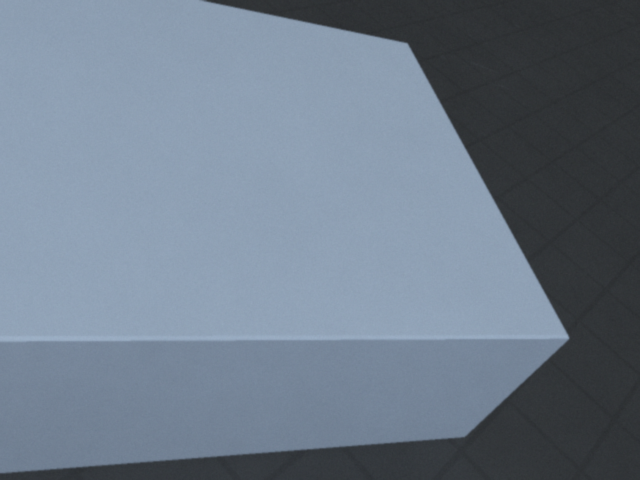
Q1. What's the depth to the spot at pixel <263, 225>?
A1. 0.190 m

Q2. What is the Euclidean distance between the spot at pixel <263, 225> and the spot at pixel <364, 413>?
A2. 0.071 m

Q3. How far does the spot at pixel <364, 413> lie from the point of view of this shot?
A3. 0.212 m

